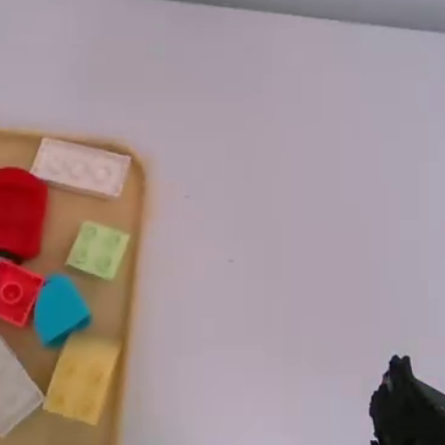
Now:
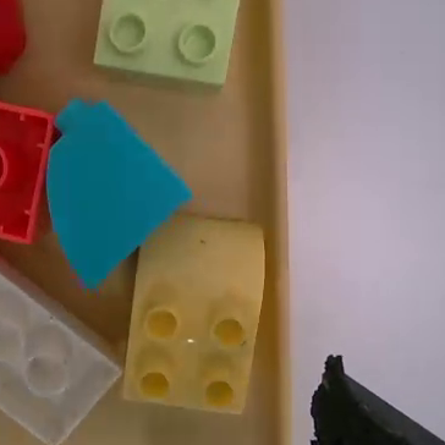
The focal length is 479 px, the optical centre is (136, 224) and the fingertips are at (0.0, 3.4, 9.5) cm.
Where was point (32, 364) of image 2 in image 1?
[3, 391]
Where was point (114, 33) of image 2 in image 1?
[75, 254]
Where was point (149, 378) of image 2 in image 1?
[56, 398]
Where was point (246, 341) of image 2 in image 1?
[101, 386]
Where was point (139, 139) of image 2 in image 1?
[77, 291]
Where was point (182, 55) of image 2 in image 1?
[98, 266]
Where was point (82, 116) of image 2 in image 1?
[56, 278]
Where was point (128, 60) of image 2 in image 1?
[79, 264]
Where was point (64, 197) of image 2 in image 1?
[42, 307]
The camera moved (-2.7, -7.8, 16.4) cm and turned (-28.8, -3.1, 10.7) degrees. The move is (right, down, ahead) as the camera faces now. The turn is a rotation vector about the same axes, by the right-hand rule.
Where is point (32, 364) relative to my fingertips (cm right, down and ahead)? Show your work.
Same point in image 1: (3, 391)
Lens distortion: small
Corrected for the turn = (3, 391) rotated by (28.8, 3.1, -10.7) degrees = (46, 162)
Parallax in y = 162 − 364 = -202 px
Pixels from centre = 162 − 224 = -62 px
Depth = (focal length × move down − pixels from centre × move ahead) / parallax = (479 × (-7.8) − (-62) × 16.4) / (-202) = (-3736.2 − (-1016.8)) / (-202) = -2719.4 / (-202) = 13.5 cm
Right of the camera = (x − centre x) × depth / focal length = (32 − 136) × 13.5 / 479 = -2.9 cm
Down from the camera = (y − centre y) × depth / focal length = (364 − 224) × 13.5 / 479 = 3.9 cm
Offset = (right, down, depth) − fingertips = (-2.9, 3.9, 13.5) − (0.0, 3.4, 9.5) = (-2.9, 0.5, 4.0) cm
If I closed now, would that point be between the fingertips? no
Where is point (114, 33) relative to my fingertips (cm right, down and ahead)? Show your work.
Same point in image 1: (75, 254)
Lens distortion: small
Corrected for the turn = (75, 254) rotated by (28.8, 3.1, -10.7) degrees = (80, 11)
Parallax in x = 80 − 114 = -34 px
Pixels from centre = 80 − 136 = -56 px
Depth = (focal length × move right − pixels from centre × move ahead) / parallax = (479 × (-2.7) − (-56) × 16.4) / (-34) = (-1293.3 − (-918.4)) / (-34) = -374.9 / (-34) = 11.0 cm
Right of the camera = (x − centre x) × depth / focal length = (114 − 136) × 11.0 / 479 = -0.5 cm
Down from the camera = (y − centre y) × depth / focal length = (33 − 224) × 11.0 / 479 = -4.4 cm
Offset = (right, down, depth) − fingertips = (-0.5, -4.4, 11.0) − (0.0, 3.4, 9.5) = (-0.5, -7.8, 1.5) cm
If I closed now, would that point be between the fingertips? no
